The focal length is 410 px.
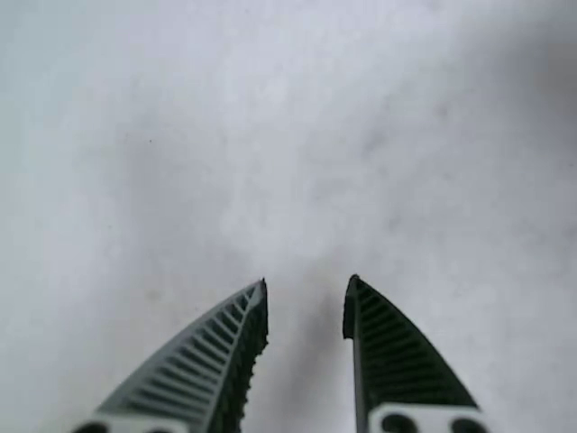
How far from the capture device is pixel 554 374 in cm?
11.7

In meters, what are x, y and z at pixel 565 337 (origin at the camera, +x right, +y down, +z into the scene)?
(0.081, 0.036, 0.119)

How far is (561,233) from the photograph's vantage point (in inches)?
4.90

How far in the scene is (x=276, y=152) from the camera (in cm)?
15.6

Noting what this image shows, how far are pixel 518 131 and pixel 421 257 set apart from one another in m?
0.052

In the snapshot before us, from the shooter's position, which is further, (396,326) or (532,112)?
(532,112)

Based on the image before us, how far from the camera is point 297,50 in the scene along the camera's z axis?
0.529 ft

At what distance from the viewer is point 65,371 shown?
162 millimetres

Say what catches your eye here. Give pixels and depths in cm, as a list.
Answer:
- worktop [270,134]: 15.7 cm

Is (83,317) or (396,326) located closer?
(396,326)

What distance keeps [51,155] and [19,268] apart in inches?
2.02

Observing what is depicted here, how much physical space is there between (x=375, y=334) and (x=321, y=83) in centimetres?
9.7

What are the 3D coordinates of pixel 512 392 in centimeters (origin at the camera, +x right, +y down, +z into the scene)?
(6.6, 5.2, 11.9)

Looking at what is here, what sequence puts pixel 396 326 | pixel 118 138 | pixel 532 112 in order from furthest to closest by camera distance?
pixel 118 138 → pixel 532 112 → pixel 396 326

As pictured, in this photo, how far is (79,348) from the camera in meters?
0.162

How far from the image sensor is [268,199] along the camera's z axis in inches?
6.01

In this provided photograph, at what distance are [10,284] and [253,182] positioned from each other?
11.7 cm

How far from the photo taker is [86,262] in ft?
0.554
